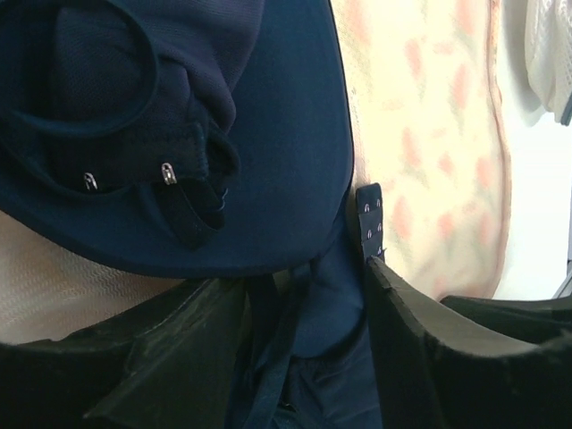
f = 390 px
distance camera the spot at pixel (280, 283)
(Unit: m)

~0.144 meters

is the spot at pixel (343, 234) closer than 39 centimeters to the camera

yes

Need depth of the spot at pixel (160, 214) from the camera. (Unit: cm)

~11.3 centimeters

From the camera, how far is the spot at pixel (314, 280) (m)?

~0.149 meters

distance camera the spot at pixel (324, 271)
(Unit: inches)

~6.0 inches

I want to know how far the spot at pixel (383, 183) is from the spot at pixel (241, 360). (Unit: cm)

~12.8 centimeters

